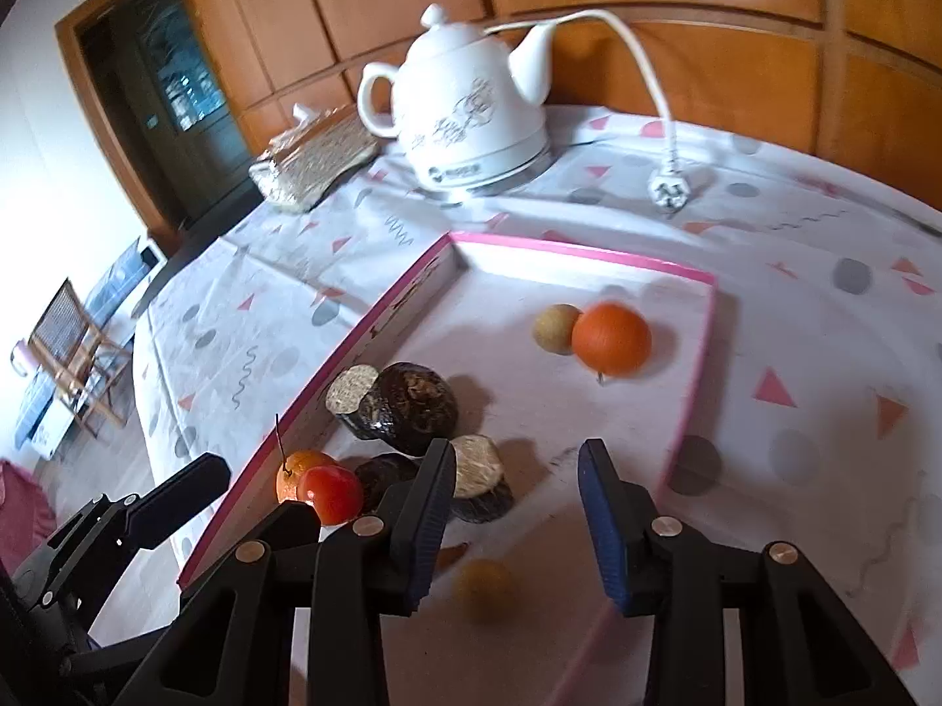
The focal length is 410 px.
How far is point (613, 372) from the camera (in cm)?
19.5
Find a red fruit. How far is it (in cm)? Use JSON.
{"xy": [329, 489], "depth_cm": 15.3}
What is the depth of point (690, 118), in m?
0.353
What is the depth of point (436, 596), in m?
0.151
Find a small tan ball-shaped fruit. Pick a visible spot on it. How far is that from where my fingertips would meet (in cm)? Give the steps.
Where the fingertips would meet: pixel (518, 452), depth: about 12.9 cm
Small tan ball-shaped fruit: pixel (552, 332), depth: about 21.2 cm
Ahead = object depth - fingertip depth = 21.2 - 12.9 = 8.3 cm
Right of the fingertips: about 1.8 cm
Down from the fingertips: about -4.1 cm
Straight-line distance = sqrt(ahead^2 + right^2 + down^2) = sqrt(8.3^2 + 1.8^2 + (-4.1)^2) = 9.4 cm
